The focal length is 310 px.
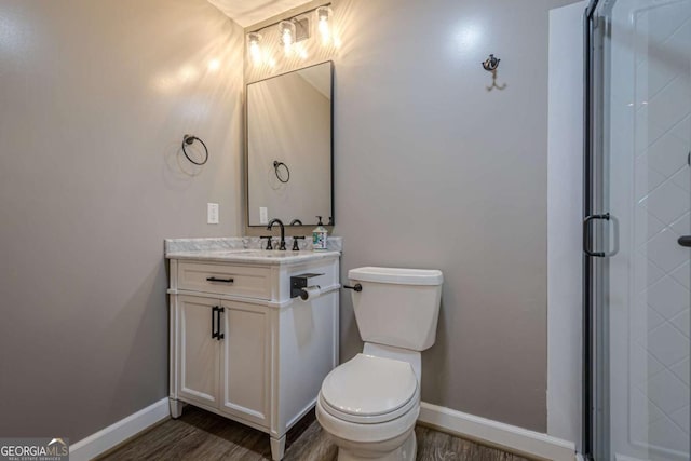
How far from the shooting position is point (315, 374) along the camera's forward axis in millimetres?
1554

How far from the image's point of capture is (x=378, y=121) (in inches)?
65.2

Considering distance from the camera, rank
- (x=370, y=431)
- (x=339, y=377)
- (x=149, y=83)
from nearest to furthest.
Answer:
(x=370, y=431) < (x=339, y=377) < (x=149, y=83)

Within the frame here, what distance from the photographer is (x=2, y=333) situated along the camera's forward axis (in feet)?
3.56

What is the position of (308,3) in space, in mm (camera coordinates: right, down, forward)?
(-224, -1366, 1844)

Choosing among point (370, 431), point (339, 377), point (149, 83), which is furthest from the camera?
point (149, 83)

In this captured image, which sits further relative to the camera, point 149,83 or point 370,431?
point 149,83

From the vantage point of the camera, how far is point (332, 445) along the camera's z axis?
1.40 metres

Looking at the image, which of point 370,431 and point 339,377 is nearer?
point 370,431

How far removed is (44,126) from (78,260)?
21.2 inches

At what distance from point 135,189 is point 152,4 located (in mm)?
945

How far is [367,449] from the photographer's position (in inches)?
39.5

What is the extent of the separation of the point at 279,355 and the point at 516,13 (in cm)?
182

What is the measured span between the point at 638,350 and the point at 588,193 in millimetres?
593

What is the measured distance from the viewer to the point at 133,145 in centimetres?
147

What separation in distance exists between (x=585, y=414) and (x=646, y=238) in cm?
74

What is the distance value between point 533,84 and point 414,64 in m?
0.57

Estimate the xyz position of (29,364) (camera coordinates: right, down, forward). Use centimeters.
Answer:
(-118, 50, 115)

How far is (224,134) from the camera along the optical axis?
194 centimetres

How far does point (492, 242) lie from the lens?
1412 millimetres

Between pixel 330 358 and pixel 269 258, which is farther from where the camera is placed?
pixel 330 358

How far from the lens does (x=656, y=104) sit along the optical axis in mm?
1044

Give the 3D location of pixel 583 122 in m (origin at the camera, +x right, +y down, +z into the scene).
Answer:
(0.98, -0.44, 1.26)
